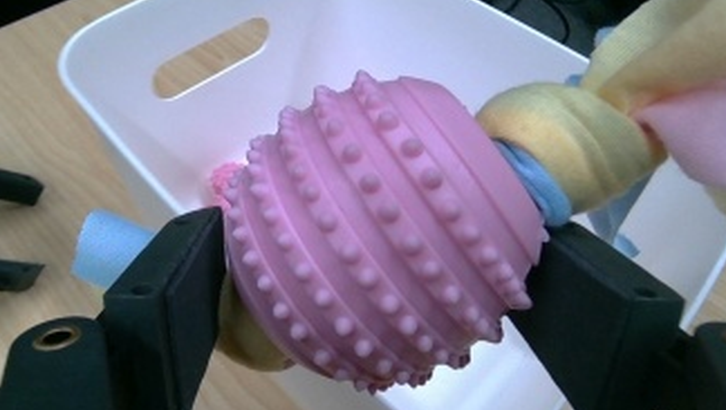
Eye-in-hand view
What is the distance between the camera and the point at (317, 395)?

Close to 19.1 cm.

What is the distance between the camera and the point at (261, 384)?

Close to 27.3 cm.

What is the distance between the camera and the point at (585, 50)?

Close to 158.5 cm.

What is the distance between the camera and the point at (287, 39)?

Close to 32.2 cm.

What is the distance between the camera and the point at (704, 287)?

Close to 16.2 cm.

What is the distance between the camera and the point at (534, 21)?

Close to 164.4 cm.

